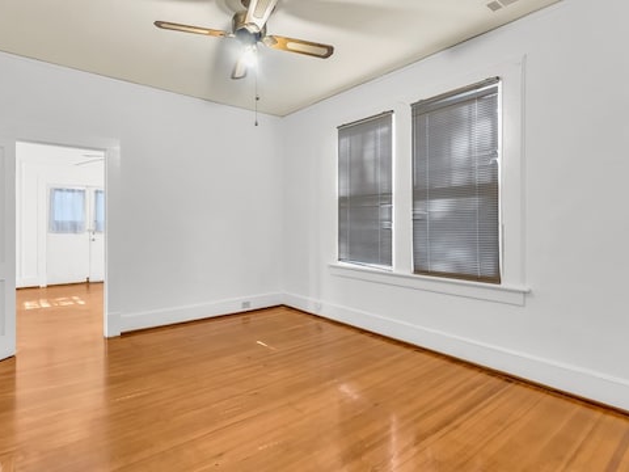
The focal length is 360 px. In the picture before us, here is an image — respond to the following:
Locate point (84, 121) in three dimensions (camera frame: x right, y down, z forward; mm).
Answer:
(-2399, -1195, 3495)

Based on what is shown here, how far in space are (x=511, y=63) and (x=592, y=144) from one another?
0.88 m

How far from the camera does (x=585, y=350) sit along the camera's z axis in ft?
8.92

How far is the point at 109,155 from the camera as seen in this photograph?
3.60 m

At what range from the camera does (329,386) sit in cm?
275

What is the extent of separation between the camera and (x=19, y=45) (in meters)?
2.90

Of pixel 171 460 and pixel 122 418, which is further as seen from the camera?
pixel 122 418

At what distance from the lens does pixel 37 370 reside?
2.76 metres

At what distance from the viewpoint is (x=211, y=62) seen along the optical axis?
134 inches

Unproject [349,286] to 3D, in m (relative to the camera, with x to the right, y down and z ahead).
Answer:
(0.40, 0.60, 4.36)

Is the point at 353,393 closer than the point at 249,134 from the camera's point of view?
Yes

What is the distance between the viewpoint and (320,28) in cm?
292

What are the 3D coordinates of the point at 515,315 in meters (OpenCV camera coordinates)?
(1.58, 0.63, 3.04)

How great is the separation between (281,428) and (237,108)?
13.0ft

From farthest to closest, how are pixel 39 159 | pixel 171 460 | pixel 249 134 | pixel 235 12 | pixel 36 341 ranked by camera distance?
pixel 39 159
pixel 249 134
pixel 36 341
pixel 235 12
pixel 171 460

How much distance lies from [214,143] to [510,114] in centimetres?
323

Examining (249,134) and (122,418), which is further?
(249,134)

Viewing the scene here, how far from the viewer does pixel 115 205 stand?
3.68 m

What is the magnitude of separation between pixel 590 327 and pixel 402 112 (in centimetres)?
240

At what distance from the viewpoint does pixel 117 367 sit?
2888 mm

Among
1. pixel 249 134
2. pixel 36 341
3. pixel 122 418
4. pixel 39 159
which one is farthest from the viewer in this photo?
pixel 39 159

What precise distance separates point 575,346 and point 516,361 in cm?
41

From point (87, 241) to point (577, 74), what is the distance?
7.81 m
